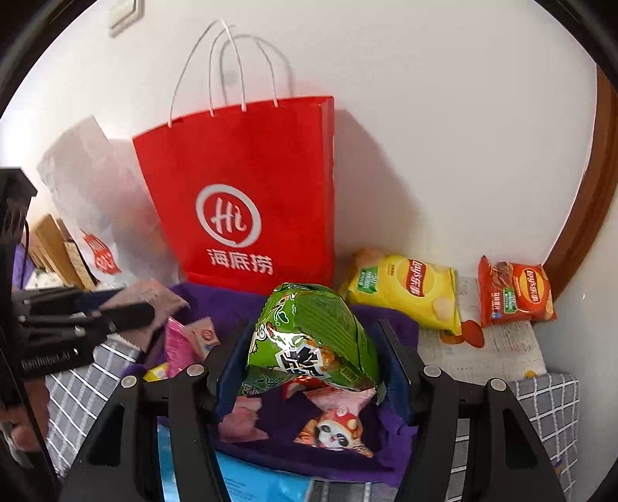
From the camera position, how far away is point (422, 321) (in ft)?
0.96

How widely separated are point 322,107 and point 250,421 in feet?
0.97

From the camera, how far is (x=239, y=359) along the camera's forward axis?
8.8 cm

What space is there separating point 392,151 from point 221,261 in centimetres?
27.0

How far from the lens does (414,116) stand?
0.24 meters

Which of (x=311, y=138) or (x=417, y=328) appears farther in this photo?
(x=417, y=328)

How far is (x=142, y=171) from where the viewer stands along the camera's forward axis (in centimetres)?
23.2

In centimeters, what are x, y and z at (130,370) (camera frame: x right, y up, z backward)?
(-23.0, -14.7, -21.2)

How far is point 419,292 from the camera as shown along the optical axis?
12.25 inches

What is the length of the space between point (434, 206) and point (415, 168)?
6.8 cm

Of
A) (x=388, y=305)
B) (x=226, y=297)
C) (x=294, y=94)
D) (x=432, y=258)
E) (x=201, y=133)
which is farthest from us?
(x=432, y=258)

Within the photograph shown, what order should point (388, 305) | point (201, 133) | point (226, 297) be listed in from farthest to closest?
1. point (226, 297)
2. point (388, 305)
3. point (201, 133)

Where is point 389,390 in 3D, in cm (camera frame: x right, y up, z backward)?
(3.1, -5.4, -7.7)

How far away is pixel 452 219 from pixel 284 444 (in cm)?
37.7

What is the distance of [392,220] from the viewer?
346 millimetres

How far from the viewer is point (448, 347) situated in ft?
0.90

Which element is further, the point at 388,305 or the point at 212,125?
the point at 388,305

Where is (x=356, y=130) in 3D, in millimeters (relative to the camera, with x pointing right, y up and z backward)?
(59, 152, -272)

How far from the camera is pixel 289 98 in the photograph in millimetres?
253

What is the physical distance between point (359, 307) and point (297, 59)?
326 millimetres

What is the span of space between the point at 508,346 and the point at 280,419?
1.158 ft

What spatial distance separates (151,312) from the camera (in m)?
0.14
